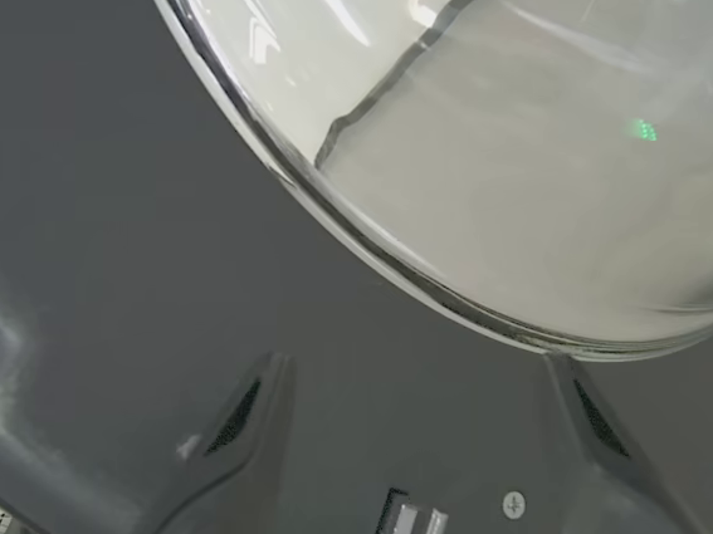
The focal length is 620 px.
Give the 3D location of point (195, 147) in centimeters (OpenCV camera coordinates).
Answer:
(-3.5, -2.6, 13.6)

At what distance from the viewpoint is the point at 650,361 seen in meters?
0.183

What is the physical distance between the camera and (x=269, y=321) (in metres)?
0.135

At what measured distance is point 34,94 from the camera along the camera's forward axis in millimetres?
123

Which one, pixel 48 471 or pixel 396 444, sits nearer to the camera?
pixel 48 471

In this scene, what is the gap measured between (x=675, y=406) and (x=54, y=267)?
6.83 inches

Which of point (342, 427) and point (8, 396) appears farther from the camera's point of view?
point (342, 427)

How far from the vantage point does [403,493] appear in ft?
0.467

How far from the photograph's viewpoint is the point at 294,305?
13.8 centimetres

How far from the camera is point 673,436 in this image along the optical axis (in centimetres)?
18.5

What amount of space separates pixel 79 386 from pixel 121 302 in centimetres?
1.7

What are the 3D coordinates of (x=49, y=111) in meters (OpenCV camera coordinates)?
(-0.060, -0.031, 0.124)

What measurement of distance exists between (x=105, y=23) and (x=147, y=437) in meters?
0.084

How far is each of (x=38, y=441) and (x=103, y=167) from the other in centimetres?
5.4

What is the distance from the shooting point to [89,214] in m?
0.125

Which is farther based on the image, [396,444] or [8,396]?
[396,444]

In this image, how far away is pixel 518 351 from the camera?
163 millimetres

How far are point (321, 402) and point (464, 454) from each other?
39mm

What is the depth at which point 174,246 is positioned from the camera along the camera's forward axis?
0.130 metres

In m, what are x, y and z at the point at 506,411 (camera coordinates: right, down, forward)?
(0.038, 0.037, 0.157)

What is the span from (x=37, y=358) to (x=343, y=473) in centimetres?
6.6
